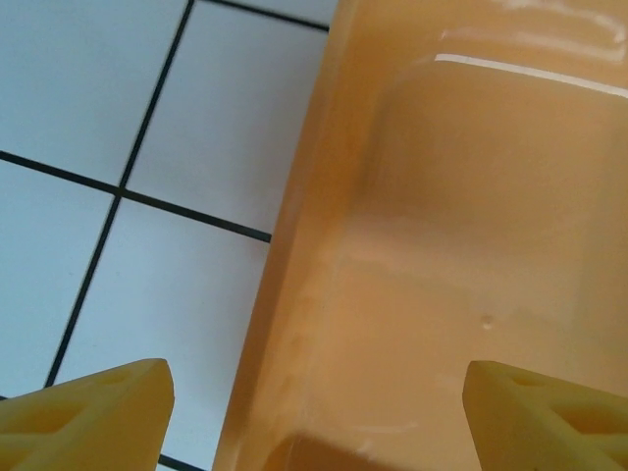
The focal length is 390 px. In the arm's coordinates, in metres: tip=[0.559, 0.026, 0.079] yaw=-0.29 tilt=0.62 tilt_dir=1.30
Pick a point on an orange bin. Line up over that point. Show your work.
Orange bin: at (314, 196)
Going straight down, the gripper lands at: (318, 345)
Error right in the image ≈ -0.002 m
Error up in the image ≈ 0.062 m
Image right, in the arm's axes = (cos(yaw), sin(yaw)) = (cos(-0.29), sin(-0.29)) = (0.958, -0.286)
Image up, in the arm's axes = (-sin(yaw), cos(yaw)) = (0.286, 0.958)
Move = error right × image right + error up × image up = -0.002 × (0.958, -0.286) + 0.062 × (0.286, 0.958) = (0.016, 0.060) m
Target = tip + move = (0.559, 0.026) + (0.016, 0.060) = (0.575, 0.086) m
Distance to move = √(0.016² + 0.060²) = 0.062 m
Lined up before moving (within 0.02 m)? 0.062 ≥ 0.02, so no
